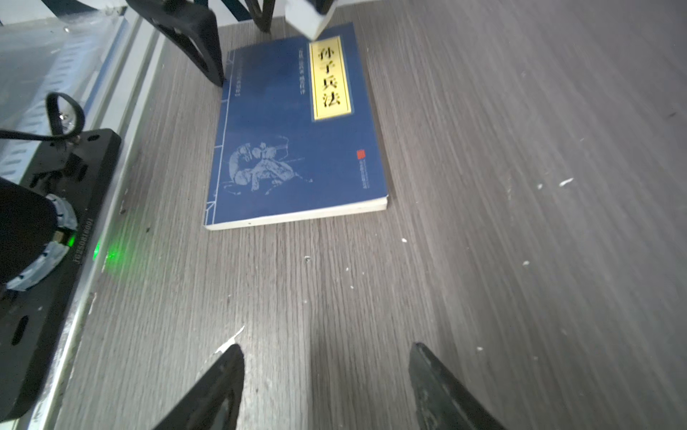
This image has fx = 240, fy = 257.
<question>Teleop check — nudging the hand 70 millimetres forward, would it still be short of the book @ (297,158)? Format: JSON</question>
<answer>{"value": true}</answer>
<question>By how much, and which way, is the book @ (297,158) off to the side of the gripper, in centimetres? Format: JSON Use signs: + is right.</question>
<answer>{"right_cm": -2.1}</answer>
